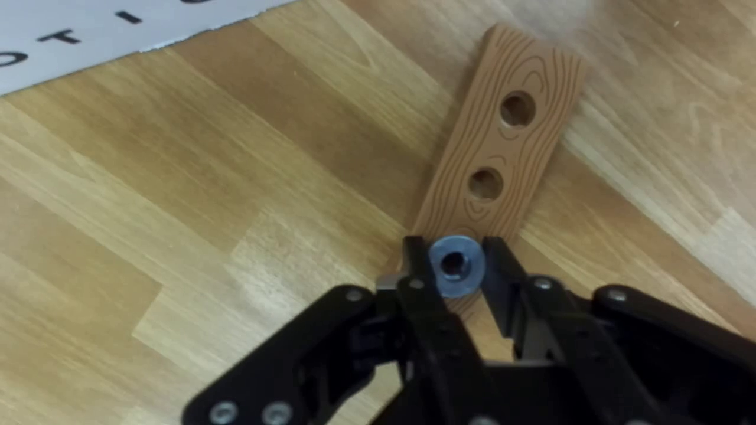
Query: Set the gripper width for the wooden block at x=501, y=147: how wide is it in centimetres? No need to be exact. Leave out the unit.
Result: 4
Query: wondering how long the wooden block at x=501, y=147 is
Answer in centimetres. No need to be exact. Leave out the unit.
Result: 8
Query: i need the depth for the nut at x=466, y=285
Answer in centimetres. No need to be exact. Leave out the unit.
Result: 17
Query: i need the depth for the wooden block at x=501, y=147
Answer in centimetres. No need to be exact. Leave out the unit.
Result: 17
